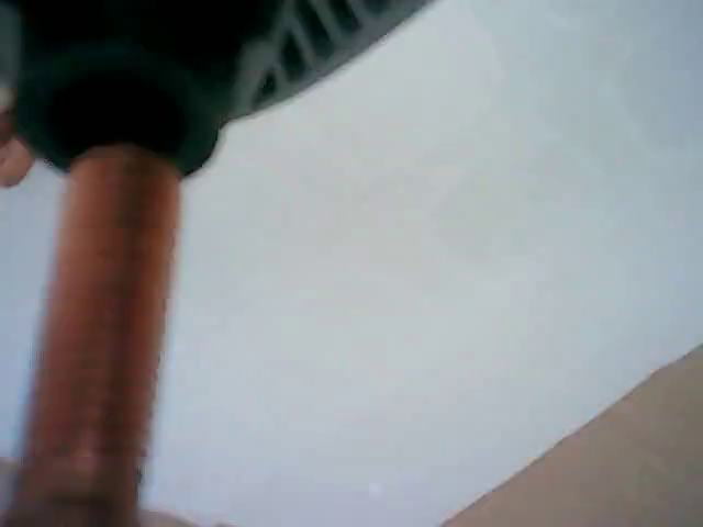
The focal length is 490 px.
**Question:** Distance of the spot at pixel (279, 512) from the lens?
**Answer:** ~229 millimeters

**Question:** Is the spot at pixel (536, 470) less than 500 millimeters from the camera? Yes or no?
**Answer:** Yes

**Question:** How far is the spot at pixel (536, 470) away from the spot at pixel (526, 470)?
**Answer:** ~4 millimeters

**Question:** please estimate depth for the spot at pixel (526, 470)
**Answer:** ~218 millimeters

